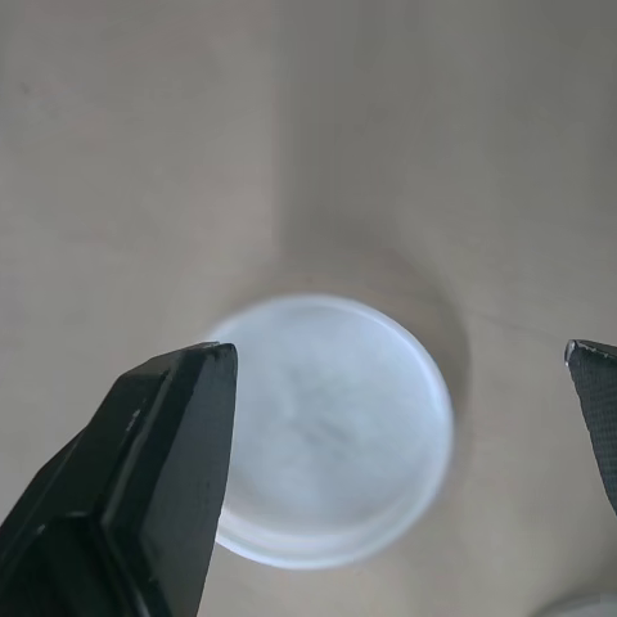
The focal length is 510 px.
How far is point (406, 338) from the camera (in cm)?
12.3
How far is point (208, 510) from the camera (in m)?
0.079
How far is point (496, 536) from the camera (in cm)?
12.9
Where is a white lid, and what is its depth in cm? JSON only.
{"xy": [343, 424], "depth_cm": 12.3}
